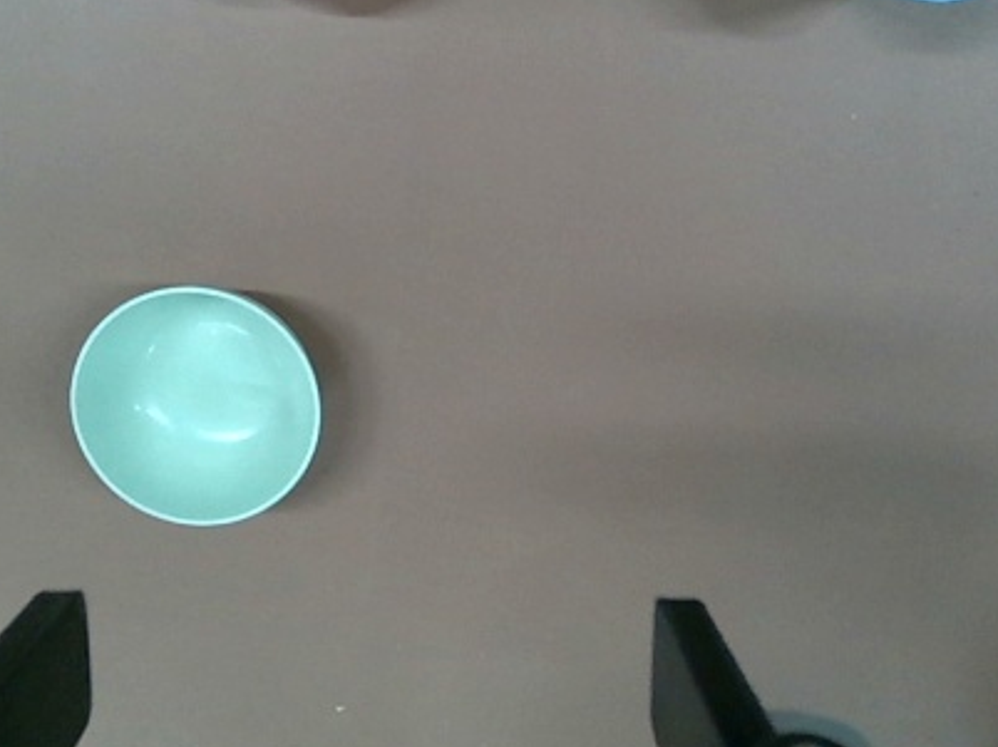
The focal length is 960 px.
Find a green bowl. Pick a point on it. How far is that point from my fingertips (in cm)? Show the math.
Where the fingertips would meet: pixel (379, 619), depth ≈ 16.4 cm
Green bowl: pixel (197, 395), depth ≈ 56.2 cm
Forward = object depth − fingertip depth = 56.2 − 16.4 = 39.8 cm
Right of the fingertips ≈ -13.3 cm
Down from the fingertips ≈ 1.4 cm
Total distance = √(forward² + right² + down²) = √(39.8² + (-13.3)² + 1.4²) = 42.0 cm
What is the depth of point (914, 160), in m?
0.531
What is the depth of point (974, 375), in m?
0.554
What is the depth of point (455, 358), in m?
0.560
